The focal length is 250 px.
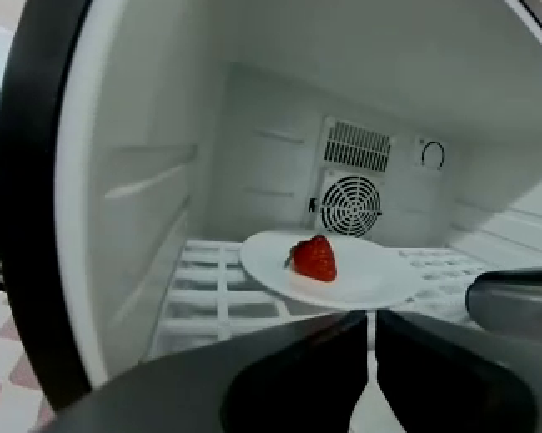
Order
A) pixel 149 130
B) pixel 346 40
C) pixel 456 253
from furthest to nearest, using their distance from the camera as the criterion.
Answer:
pixel 456 253
pixel 346 40
pixel 149 130

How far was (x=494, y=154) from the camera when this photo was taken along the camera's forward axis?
0.234m

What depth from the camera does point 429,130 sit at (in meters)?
0.281

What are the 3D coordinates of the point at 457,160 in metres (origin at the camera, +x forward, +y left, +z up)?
(0.294, -0.270, 0.082)

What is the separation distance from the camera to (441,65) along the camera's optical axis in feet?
0.437

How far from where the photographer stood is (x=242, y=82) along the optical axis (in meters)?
0.241

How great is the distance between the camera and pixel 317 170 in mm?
278

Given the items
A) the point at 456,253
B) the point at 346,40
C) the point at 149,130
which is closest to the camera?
the point at 149,130

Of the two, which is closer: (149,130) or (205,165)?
(149,130)

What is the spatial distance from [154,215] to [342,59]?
17.3 cm

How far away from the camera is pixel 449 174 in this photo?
303 millimetres

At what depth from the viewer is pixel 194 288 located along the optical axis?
17.1cm

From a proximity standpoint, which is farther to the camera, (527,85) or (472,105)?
(472,105)

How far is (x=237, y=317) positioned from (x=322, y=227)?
166mm

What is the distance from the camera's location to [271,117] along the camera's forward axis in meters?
0.254

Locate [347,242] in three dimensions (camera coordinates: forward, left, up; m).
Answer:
(0.272, -0.083, -0.030)

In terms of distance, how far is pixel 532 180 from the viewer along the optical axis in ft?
0.597

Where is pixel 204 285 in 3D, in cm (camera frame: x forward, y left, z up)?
(17.7, 4.6, -4.6)

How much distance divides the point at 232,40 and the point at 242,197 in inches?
5.83

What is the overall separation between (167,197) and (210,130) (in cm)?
12.1

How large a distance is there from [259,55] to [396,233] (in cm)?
27.5

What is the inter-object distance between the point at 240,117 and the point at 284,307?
0.603 feet

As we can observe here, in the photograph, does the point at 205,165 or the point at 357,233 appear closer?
the point at 205,165
